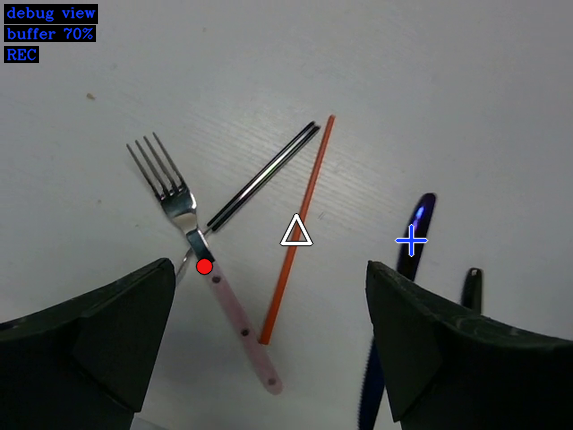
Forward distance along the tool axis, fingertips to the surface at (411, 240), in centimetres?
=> Approx. 9.0 cm
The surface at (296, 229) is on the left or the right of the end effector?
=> Right
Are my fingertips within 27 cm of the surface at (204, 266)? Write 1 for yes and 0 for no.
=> 1
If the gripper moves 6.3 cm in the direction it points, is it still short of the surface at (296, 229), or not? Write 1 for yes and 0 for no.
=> 1
